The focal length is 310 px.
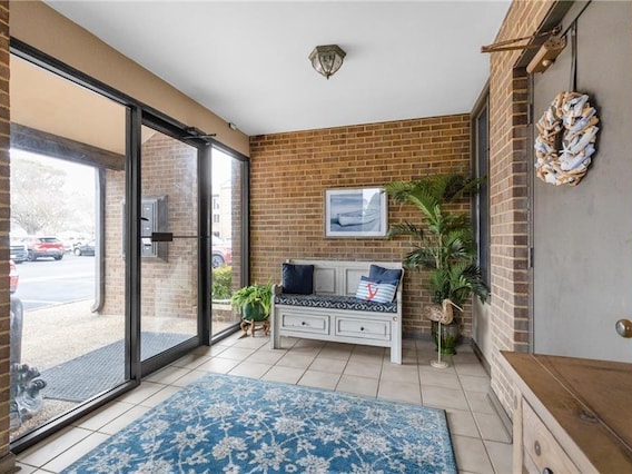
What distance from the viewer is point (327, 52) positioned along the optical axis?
2.32 meters

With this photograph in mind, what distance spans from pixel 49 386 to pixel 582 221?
3198 millimetres

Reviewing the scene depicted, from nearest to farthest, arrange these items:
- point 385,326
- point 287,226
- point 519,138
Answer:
1. point 519,138
2. point 385,326
3. point 287,226

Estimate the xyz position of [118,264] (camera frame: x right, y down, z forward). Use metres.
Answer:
(-1.61, 0.22, 2.48)

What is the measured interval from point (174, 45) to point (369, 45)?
144cm

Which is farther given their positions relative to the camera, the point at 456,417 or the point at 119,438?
the point at 456,417

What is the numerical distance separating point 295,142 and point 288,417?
3270 millimetres

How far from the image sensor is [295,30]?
2.15 m

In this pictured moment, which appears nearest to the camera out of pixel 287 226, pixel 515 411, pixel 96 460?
pixel 515 411

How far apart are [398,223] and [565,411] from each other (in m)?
3.32

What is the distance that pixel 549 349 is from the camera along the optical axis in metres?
1.64

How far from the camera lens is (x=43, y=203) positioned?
6.47 ft

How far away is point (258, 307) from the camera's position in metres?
3.76

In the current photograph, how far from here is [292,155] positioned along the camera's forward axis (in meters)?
4.23

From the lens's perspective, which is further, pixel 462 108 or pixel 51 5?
pixel 462 108

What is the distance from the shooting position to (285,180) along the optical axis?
4255 mm

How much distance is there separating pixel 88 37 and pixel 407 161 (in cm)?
321

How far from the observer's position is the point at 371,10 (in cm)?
197

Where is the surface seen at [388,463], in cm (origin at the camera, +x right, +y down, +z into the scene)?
(38, 120, 168)

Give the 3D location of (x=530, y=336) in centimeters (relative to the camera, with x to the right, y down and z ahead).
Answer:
(122, 57, 185)

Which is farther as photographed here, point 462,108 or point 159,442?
point 462,108

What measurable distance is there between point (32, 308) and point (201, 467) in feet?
4.75

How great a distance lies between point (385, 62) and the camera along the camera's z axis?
256cm
